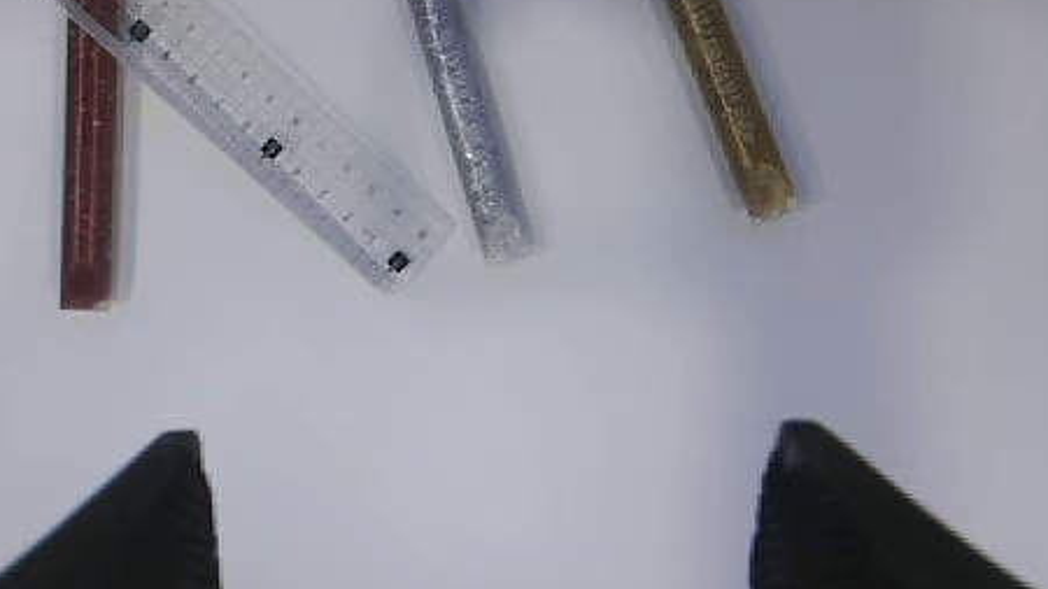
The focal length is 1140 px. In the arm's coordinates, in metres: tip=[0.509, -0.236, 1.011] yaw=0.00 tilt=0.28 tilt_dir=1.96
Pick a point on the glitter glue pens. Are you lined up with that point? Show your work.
Glitter glue pens: at (445, 31)
Going straight down, the gripper lands at: (543, 184)
Gap right in the picture ≈ -0.028 m
Gap up in the picture ≈ 0.044 m
Picture right, in the arm's axes = (cos(yaw), sin(yaw)) = (cos(0.00), sin(0.00)) = (1.000, 0.000)
Picture up, in the arm's axes = (-sin(yaw), cos(yaw)) = (0.000, 1.000)
Move = gap right × picture right + gap up × picture up = -0.028 × (1.000, 0.000) + 0.044 × (0.000, 1.000) = (-0.028, 0.044) m
Target = tip + move = (0.509, -0.236) + (-0.028, 0.044) = (0.481, -0.192) m
Distance to move = √((-0.028)² + 0.044²) = 0.052 m
Lined up (within 0.02 m)? 0.052 ≥ 0.02, so no
